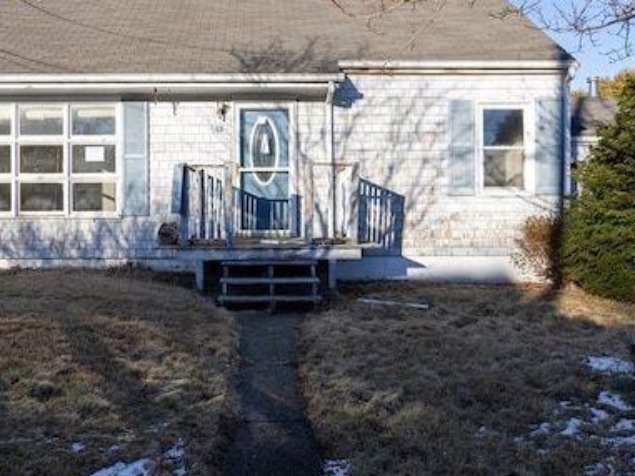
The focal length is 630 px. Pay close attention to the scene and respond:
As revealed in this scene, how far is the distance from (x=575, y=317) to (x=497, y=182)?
2.94 meters

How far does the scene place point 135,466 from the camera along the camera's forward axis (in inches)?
141

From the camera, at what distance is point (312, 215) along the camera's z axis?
9.95m

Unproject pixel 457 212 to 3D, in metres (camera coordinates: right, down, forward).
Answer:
(2.20, -0.43, 10.18)

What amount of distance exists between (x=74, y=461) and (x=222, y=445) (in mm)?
898

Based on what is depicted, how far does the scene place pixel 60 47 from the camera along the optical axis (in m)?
9.98

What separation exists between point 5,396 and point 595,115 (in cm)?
1417

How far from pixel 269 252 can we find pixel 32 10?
713 cm

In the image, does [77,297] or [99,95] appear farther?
[99,95]

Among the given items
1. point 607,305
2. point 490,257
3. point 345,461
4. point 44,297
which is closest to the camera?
point 345,461

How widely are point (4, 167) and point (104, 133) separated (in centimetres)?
166

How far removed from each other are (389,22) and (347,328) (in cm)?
654

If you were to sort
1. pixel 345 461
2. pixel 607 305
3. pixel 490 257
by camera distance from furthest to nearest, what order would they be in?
pixel 490 257, pixel 607 305, pixel 345 461

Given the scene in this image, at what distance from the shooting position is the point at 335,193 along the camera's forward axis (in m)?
9.65

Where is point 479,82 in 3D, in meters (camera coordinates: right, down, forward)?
(2.53, -2.47, 10.00)

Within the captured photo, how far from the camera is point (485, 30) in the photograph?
1091 centimetres

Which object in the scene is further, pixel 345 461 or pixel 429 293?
pixel 429 293

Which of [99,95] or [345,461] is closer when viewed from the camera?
[345,461]

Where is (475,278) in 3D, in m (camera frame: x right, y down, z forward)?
(2.49, 0.63, 10.26)

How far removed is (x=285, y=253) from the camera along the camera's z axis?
27.7ft

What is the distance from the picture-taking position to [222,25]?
36.2ft

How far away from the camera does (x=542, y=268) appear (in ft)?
33.3

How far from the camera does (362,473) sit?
3.63 meters
